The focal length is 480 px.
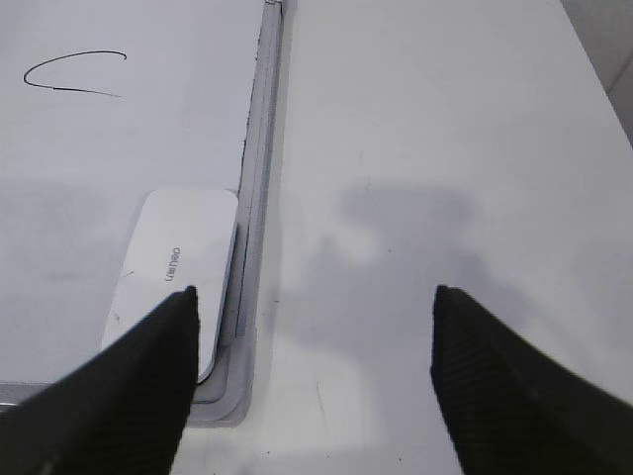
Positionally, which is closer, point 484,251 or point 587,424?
point 587,424

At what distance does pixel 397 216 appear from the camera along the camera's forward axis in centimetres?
37.4

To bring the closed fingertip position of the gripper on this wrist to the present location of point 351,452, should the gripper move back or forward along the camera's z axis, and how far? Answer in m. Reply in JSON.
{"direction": "forward", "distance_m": 0.160}

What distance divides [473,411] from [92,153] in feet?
1.194

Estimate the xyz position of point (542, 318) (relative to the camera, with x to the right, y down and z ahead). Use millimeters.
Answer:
(152, 67, 332)

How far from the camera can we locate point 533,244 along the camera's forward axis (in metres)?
0.364

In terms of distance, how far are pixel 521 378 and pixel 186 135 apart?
359 mm

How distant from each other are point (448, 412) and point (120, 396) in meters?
0.070

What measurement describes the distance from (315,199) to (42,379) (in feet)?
0.704

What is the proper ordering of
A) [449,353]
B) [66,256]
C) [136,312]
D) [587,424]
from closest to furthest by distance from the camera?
[587,424] < [449,353] < [136,312] < [66,256]

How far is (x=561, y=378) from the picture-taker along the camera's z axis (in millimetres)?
80

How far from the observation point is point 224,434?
284 millimetres

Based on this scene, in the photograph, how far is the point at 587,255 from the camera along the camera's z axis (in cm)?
36.1

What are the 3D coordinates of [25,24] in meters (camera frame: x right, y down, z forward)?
(-0.281, -0.187, 0.467)

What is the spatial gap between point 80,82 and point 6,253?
17.1 centimetres

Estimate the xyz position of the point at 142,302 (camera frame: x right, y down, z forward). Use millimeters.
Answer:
(-101, 48, 280)

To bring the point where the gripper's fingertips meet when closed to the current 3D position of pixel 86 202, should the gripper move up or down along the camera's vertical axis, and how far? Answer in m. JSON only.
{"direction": "up", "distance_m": 0.038}

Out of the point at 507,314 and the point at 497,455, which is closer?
the point at 497,455

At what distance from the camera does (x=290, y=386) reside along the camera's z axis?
301 mm

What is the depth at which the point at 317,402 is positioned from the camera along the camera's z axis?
11.67 inches

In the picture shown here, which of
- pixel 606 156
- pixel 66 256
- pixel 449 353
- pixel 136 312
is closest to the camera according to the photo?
pixel 449 353

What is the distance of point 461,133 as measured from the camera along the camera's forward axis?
0.425 meters

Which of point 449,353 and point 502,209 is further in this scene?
point 502,209

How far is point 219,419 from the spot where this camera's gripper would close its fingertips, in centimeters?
18.1

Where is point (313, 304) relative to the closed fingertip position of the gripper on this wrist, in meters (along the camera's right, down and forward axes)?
(-0.003, 0.033, 0.211)

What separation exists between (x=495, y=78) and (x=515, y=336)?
0.425 meters

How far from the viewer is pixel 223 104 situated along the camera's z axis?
416 millimetres
